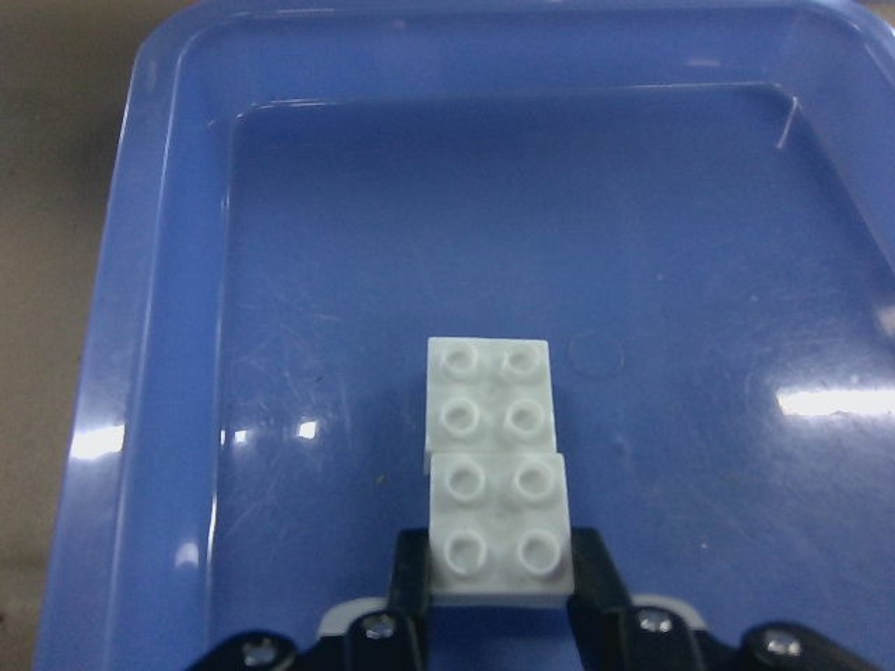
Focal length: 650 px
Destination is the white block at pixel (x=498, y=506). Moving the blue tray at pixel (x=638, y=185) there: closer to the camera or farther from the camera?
closer
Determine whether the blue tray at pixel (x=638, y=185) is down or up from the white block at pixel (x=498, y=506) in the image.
up
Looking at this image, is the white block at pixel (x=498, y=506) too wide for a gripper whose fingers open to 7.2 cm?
no
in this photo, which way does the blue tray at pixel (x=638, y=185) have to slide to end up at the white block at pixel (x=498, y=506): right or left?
left
